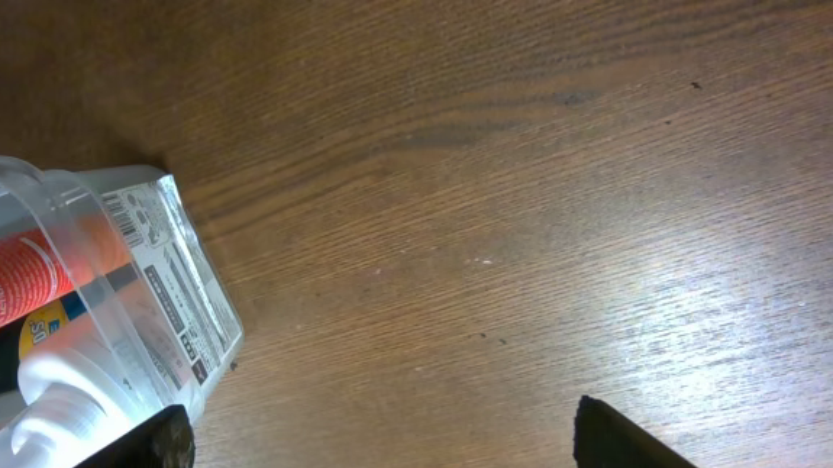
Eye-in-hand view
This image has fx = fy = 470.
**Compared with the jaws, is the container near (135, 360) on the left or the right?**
Left.

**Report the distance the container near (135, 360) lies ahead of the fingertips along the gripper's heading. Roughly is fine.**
About 7 centimeters.

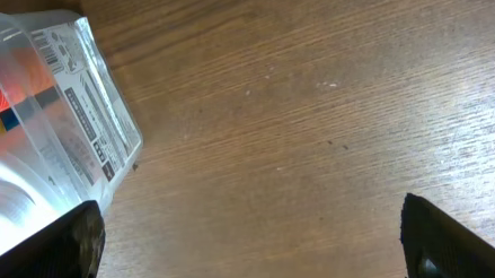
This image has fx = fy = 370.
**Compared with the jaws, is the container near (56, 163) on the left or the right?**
Left.

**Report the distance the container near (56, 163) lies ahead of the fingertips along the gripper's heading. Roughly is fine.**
About 7 centimeters.

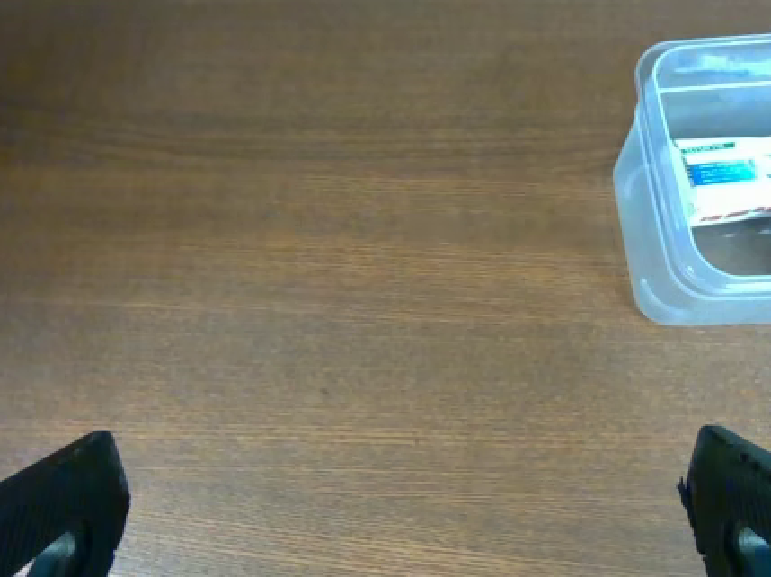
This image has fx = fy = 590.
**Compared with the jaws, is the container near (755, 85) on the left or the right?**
Right.

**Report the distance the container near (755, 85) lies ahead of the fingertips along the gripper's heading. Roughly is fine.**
About 25 centimeters.

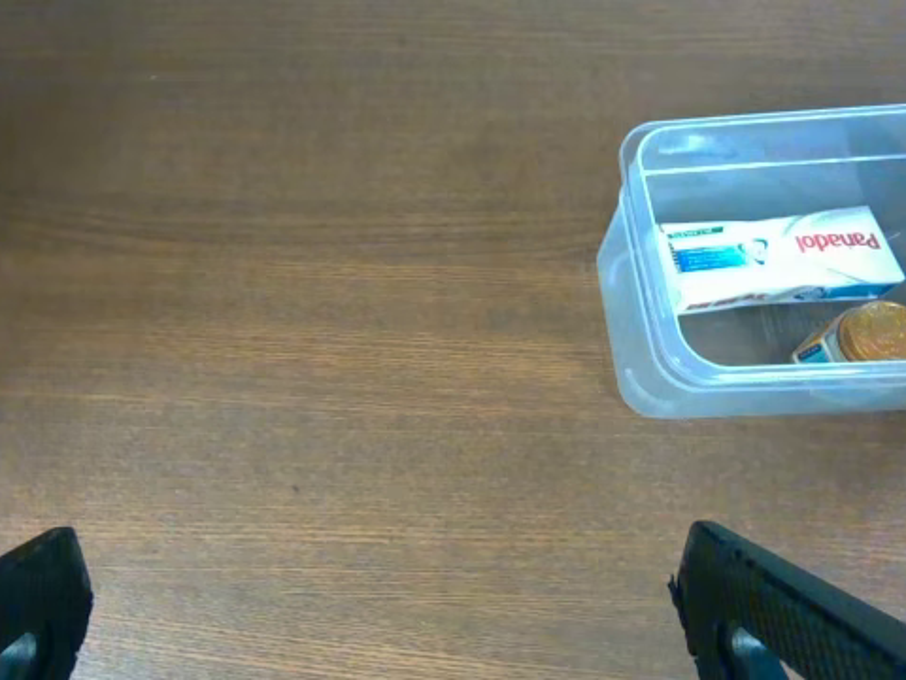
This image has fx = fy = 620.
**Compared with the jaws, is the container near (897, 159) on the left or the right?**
Right.

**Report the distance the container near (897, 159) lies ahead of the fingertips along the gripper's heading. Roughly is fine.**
About 26 centimeters.

